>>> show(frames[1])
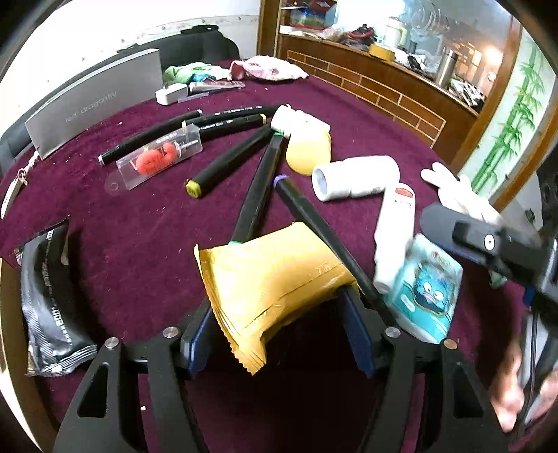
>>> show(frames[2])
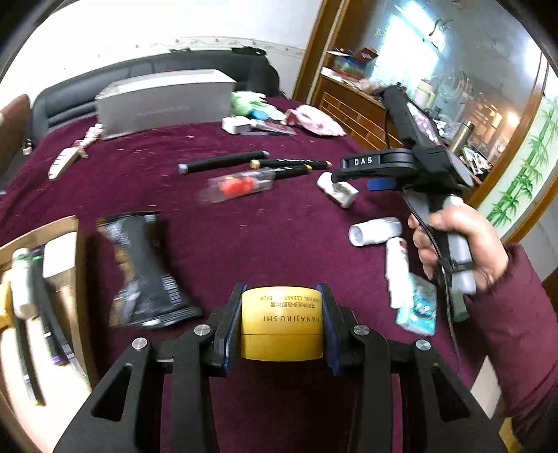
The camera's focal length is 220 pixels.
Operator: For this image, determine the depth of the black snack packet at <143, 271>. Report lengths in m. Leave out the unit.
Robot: 0.145
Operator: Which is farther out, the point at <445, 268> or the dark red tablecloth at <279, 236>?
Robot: dark red tablecloth at <279, 236>
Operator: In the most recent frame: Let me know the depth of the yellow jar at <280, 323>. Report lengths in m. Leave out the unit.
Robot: 0.085
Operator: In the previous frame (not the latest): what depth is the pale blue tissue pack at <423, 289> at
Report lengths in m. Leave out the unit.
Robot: 0.116
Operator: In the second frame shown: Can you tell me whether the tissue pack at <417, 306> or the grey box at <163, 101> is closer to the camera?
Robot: tissue pack
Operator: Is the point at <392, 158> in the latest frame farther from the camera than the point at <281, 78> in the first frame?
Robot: No.
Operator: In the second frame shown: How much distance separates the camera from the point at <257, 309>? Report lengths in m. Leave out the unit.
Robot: 0.088
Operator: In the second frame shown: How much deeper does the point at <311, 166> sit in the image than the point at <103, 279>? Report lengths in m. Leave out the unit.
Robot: 0.196
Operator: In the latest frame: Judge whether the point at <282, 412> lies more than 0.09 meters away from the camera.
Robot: Yes.
